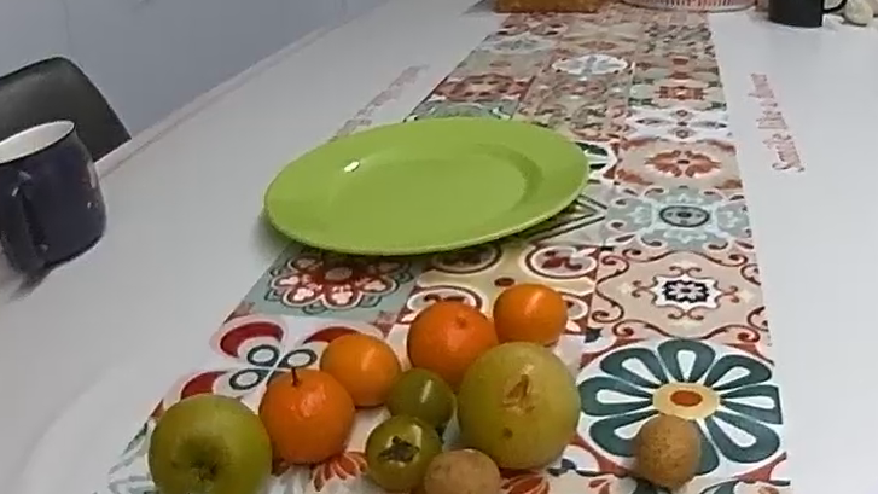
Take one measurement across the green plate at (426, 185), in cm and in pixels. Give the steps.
Real size ≈ 21.7 cm
Edges: (265, 213), (585, 159)
Size in the image = √((585 − 265)² + (213 − 159)²) = 325 px
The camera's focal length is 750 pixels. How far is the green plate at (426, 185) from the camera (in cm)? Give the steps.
Depth = focal length × real size ÷ size in the image = 750 × 21.7 ÷ 325 = 50.1 cm
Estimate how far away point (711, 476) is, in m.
0.282
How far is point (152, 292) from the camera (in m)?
0.414
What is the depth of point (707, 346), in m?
0.355
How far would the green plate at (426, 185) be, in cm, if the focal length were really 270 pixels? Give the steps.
Depth = focal length × real size ÷ size in the image = 270 × 21.7 ÷ 325 = 18.0 cm
